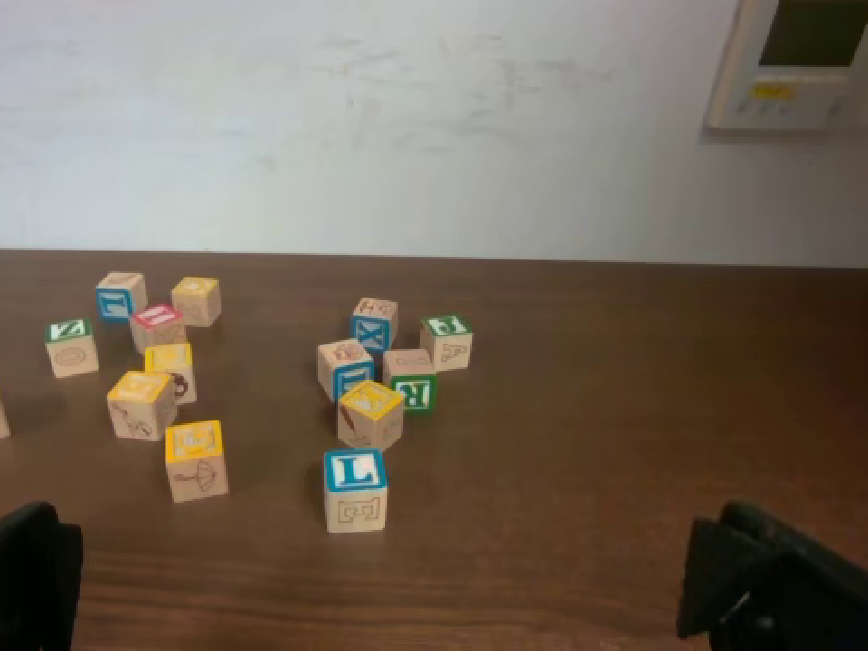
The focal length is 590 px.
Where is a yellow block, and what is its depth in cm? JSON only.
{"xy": [194, 442], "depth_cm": 32.5}
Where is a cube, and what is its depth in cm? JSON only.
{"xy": [353, 467], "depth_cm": 30.9}
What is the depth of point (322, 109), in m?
0.56
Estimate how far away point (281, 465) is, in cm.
35.4
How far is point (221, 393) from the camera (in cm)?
41.7
